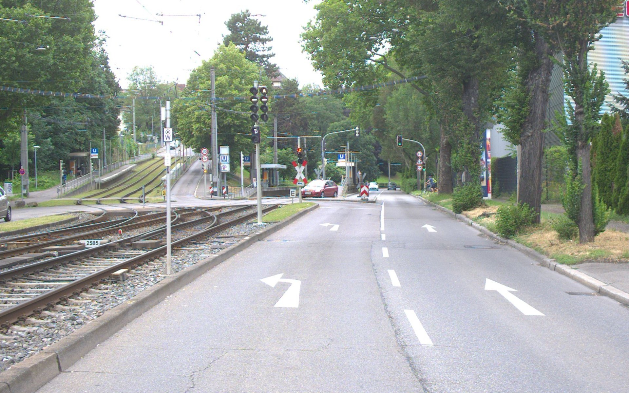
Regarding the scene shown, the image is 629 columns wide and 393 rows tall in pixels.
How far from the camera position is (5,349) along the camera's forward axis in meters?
10.4

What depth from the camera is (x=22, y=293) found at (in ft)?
52.5

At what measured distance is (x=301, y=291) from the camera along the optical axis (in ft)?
52.5

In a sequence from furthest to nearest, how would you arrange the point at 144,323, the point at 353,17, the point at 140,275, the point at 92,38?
the point at 92,38 > the point at 353,17 > the point at 140,275 > the point at 144,323

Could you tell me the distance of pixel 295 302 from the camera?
14.5 metres

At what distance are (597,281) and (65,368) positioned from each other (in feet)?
36.0

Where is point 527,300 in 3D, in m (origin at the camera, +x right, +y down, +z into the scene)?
(2.99, 1.49, 15.58)

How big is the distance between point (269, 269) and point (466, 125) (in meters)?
36.0

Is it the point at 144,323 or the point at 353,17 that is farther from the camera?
the point at 353,17

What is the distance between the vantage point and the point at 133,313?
11.7 metres

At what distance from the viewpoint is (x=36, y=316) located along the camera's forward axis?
12.6 m

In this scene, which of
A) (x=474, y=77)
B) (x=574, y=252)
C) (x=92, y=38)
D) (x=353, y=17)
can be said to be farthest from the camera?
(x=92, y=38)

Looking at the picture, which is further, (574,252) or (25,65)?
(25,65)

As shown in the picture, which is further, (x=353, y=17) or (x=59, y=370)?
(x=353, y=17)

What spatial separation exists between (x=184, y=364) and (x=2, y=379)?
4.97 feet

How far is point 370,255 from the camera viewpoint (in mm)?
23914

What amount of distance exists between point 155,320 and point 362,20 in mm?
55226

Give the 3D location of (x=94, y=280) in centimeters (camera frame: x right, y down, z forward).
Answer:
(-359, 144, 1848)

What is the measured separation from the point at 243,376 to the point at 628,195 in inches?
1143

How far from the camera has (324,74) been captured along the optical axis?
68.8 meters

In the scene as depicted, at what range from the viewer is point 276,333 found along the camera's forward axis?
1151cm

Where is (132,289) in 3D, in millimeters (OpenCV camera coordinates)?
(-2565, 1373, 15963)

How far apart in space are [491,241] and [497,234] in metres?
2.78
